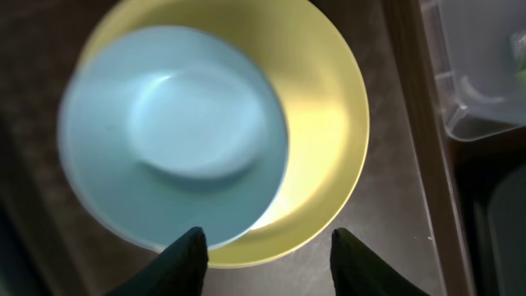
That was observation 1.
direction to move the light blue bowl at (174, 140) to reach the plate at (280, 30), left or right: right
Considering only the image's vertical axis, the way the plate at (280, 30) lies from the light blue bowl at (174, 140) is up.
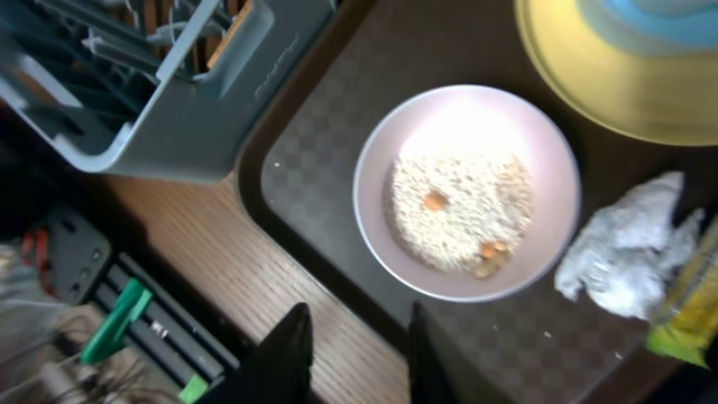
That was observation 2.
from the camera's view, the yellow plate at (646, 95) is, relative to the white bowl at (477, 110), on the right.
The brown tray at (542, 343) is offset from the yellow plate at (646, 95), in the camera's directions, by 2.1 inches to the left, 6.1 inches down and 0.8 inches forward.
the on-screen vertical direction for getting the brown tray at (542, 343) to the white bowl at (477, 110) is up
